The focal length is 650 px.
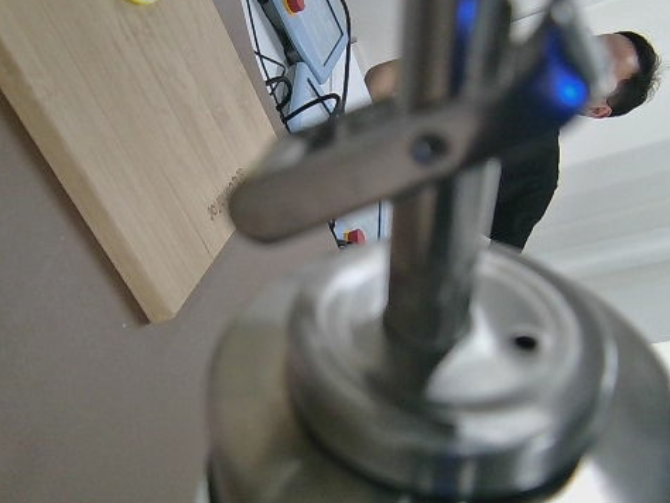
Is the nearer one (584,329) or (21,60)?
(584,329)

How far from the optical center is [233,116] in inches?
19.81

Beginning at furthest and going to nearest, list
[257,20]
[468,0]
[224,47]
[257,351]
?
1. [257,20]
2. [224,47]
3. [257,351]
4. [468,0]

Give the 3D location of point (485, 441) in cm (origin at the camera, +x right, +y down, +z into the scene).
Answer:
(2.7, 3.4, 11.6)

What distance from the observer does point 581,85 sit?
0.10 metres

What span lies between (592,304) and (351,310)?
54 mm

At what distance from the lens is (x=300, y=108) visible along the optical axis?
87.5cm

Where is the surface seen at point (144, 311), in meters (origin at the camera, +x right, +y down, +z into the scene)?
(-0.111, 0.035, 0.380)

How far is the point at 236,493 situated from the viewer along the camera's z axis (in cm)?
12.3

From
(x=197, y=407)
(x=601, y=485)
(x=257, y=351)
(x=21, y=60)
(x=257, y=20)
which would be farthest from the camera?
(x=257, y=20)

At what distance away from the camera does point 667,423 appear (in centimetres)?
13.0

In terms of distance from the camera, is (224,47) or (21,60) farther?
(224,47)

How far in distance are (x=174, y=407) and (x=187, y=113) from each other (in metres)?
0.20

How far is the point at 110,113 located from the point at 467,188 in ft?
1.00

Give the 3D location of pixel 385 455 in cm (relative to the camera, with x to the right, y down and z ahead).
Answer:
(0.9, 3.7, 11.8)

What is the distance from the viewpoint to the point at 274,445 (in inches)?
5.00

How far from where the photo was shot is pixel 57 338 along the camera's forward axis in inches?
12.57

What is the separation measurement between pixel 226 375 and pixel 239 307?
341 millimetres

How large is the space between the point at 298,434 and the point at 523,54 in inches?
3.16

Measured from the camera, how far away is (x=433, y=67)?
105 mm

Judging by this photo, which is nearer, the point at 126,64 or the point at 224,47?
the point at 126,64

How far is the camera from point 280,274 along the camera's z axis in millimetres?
549

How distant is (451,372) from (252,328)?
48mm
